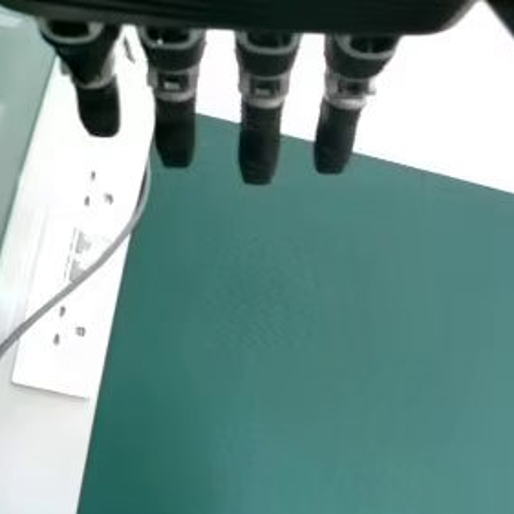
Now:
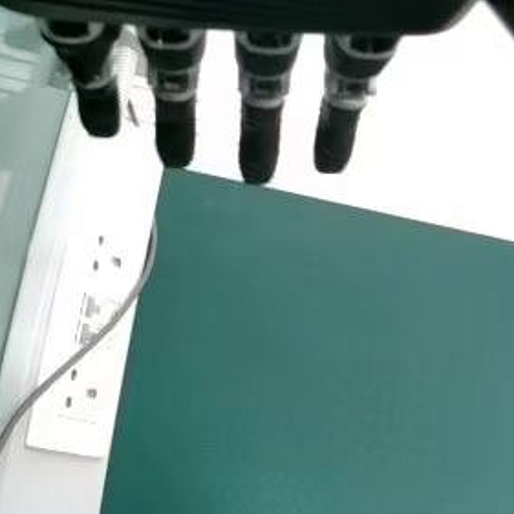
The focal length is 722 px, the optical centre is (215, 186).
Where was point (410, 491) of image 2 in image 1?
[401, 443]
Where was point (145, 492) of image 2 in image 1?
[132, 435]
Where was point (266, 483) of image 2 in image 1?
[255, 430]
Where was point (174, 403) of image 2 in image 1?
[164, 345]
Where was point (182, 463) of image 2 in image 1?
[170, 407]
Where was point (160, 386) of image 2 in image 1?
[150, 328]
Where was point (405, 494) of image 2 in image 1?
[395, 446]
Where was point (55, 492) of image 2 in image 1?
[41, 433]
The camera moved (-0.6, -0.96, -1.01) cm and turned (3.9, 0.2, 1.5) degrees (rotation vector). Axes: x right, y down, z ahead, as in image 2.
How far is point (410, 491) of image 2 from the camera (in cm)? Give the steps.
Match in image 1: (401, 443)
Lens distortion: too large to triangulate
Depth ≈ 58.6 cm
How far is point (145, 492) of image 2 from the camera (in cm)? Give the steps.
Match in image 1: (132, 435)
Lens distortion: too large to triangulate
Depth ≈ 53.8 cm
